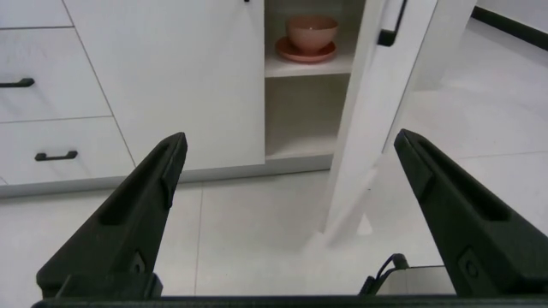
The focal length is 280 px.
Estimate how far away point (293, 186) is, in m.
0.94
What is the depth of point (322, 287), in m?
0.71
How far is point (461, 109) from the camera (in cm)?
133.4
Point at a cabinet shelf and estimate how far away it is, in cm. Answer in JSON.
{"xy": [294, 69], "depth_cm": 72.0}
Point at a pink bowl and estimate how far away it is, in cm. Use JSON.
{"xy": [312, 31], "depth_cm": 71.3}
